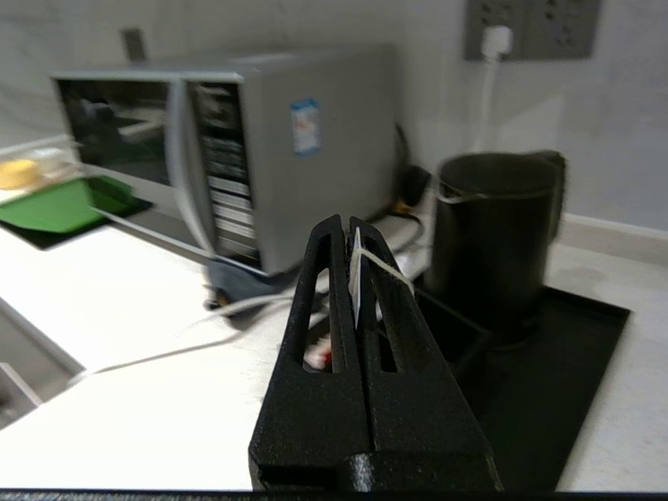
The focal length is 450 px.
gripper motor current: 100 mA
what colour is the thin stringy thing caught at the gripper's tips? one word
white
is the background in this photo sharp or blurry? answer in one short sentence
the background is blurry and out of focus.
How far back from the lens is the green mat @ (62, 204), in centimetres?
91.6 centimetres
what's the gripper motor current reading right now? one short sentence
the gripper motor current is 100 mA.
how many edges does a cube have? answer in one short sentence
a cube has 12 edges.
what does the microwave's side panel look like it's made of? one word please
metal
